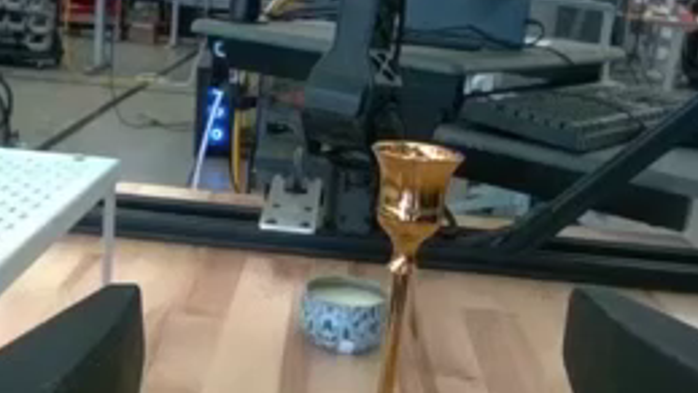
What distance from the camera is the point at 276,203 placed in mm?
796

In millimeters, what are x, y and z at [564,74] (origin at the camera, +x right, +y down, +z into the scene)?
(315, -182, 1313)

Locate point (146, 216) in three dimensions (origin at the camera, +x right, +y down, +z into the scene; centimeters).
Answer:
(-18.2, 1.8, 76.9)

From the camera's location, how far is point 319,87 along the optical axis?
2.359 feet

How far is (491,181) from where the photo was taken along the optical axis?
102.9 centimetres

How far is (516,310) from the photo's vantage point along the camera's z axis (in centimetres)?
70.1

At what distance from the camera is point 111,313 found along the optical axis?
0.311 feet

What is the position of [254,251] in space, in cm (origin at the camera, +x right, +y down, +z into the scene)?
(-8.4, 4.8, 76.1)

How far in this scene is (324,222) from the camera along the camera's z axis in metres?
0.79

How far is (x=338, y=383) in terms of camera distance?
1.797 ft

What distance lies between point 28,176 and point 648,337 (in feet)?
1.15

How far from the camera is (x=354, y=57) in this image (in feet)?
2.32

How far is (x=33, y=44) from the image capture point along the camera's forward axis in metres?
4.26
